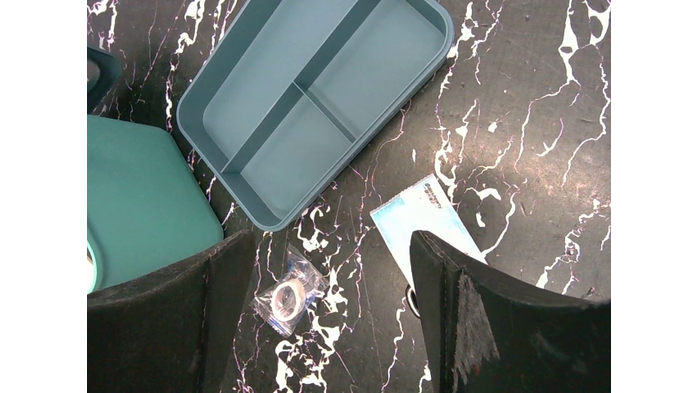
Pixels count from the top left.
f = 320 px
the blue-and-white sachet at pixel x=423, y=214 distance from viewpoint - 24.4 cm
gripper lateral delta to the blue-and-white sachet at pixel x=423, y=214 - 6.5 cm to the right
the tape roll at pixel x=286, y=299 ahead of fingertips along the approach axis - 3.1 cm
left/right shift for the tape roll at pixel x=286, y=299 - 4.7 cm to the left
